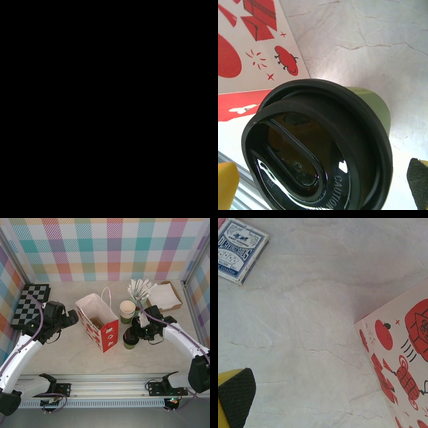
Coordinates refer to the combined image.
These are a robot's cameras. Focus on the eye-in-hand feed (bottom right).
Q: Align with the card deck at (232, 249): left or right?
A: left
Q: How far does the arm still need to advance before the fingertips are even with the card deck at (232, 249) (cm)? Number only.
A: 23.8
